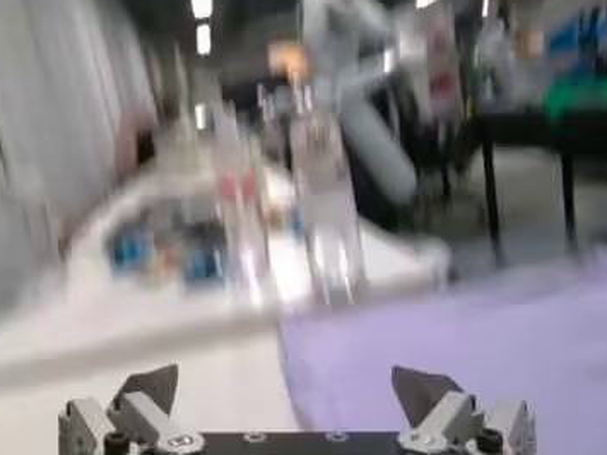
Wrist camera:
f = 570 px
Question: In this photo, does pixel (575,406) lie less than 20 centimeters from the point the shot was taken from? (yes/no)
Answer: no

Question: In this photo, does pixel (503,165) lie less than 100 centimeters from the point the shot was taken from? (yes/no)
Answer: no

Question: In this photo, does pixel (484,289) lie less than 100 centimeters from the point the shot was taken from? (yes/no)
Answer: yes

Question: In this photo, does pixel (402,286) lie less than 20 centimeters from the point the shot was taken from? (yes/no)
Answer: no

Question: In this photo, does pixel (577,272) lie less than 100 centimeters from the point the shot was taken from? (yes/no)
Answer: yes

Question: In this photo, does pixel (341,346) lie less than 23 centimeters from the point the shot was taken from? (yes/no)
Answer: no

